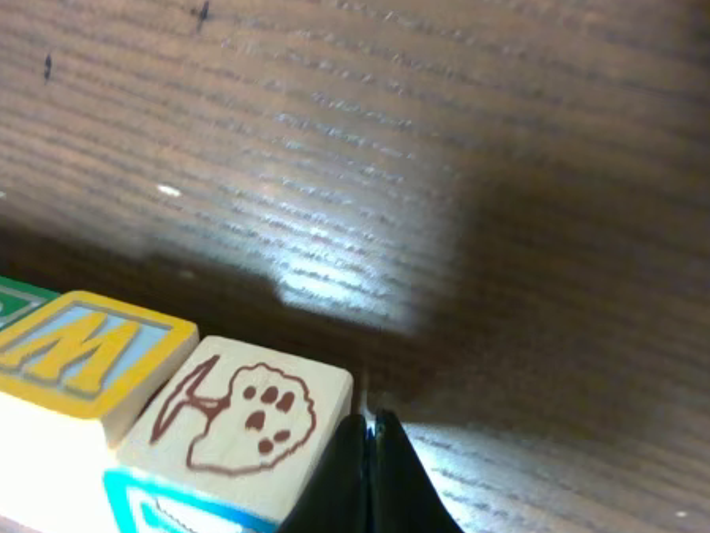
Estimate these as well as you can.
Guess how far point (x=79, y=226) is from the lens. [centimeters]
Around 11 cm
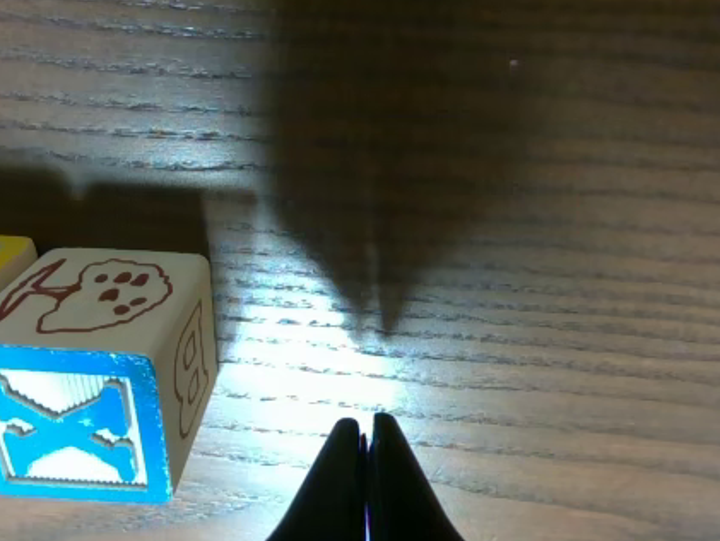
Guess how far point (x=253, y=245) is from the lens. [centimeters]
Around 10 cm
